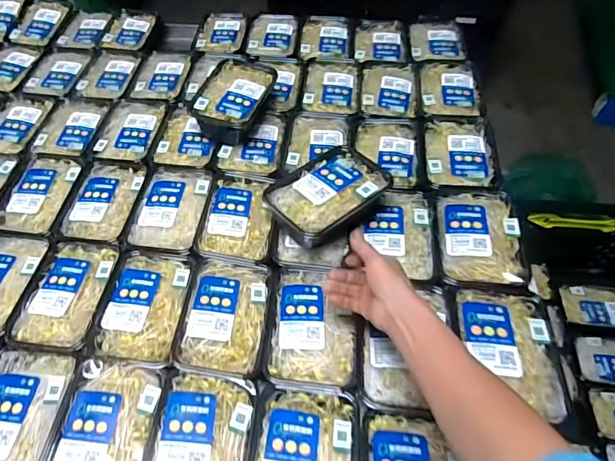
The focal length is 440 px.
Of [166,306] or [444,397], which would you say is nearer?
[444,397]

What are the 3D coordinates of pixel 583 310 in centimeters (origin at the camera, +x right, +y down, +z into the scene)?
(65.4, 19.5, 115.1)

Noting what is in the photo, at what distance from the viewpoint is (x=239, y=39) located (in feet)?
3.33

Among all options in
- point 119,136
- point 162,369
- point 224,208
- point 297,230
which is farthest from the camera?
point 119,136

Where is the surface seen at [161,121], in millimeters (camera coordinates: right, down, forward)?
(-291, -216, 846)

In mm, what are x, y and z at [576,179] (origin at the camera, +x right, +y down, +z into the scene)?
(753, -144, 1367)

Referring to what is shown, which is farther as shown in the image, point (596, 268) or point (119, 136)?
point (596, 268)

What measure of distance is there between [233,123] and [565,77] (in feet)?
6.12

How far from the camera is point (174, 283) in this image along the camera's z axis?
63.1 cm

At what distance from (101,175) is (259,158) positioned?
0.29m

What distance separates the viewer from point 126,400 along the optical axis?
0.52m

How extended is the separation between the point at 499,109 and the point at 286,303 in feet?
6.38

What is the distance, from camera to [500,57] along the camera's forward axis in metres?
2.12

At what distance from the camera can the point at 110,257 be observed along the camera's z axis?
0.66m

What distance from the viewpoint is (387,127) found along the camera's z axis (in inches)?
34.09

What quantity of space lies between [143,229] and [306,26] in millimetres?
653

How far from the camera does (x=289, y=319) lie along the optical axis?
1.993ft

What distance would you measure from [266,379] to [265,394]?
19 millimetres

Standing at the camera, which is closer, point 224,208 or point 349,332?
point 349,332

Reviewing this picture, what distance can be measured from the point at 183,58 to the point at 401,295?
77.7 cm

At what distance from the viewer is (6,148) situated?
78.6cm

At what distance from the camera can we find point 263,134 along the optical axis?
833 millimetres

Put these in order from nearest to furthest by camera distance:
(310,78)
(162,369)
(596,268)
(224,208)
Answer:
(162,369), (224,208), (310,78), (596,268)
